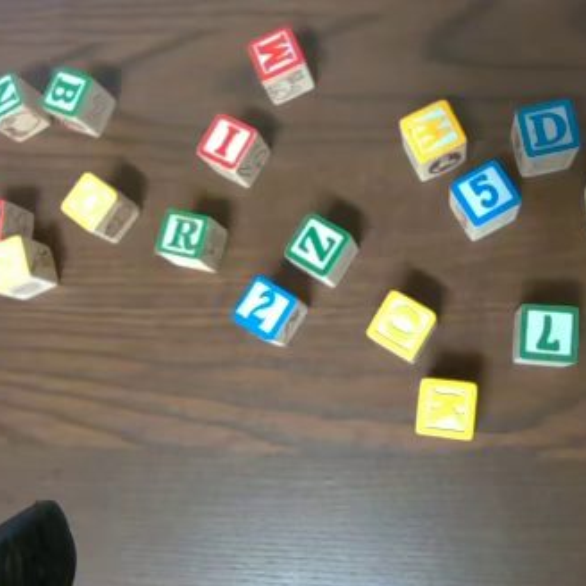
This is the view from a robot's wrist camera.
need width of the yellow block at (447, 395)
(Unit: meters)
Answer:
0.029
